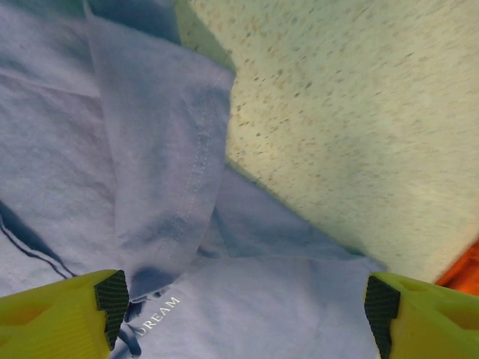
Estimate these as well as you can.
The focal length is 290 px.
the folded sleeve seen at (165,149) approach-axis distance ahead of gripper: 94mm
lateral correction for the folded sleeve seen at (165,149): left
